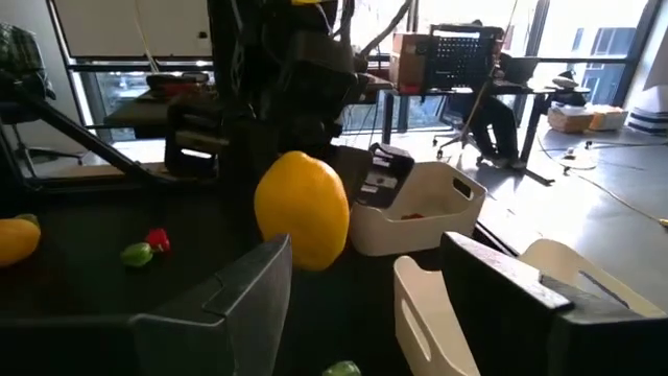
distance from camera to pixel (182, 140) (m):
0.2
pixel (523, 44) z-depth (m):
3.8
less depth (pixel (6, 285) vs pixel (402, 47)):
pixel (6, 285)
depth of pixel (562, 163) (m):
3.3
